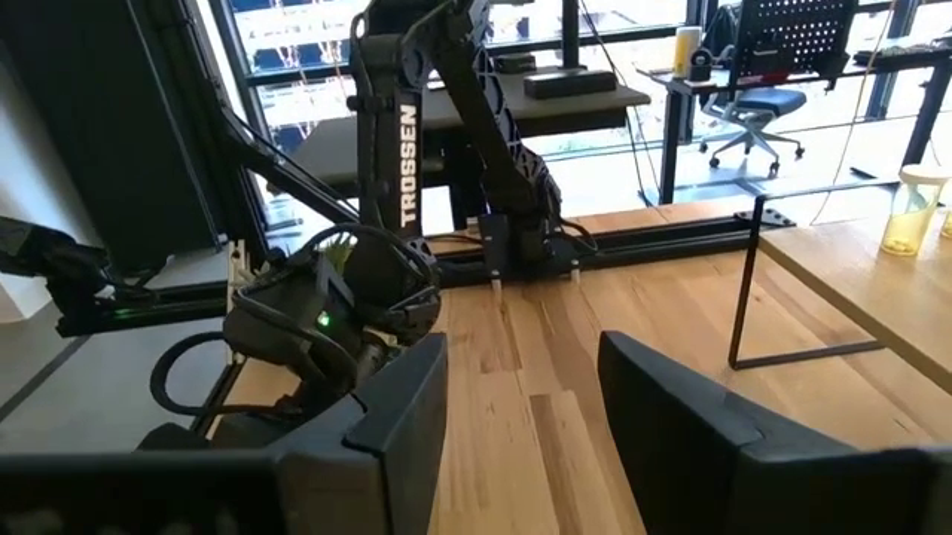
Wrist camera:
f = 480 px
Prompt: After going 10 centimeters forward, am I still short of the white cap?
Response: yes

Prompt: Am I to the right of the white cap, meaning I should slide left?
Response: no

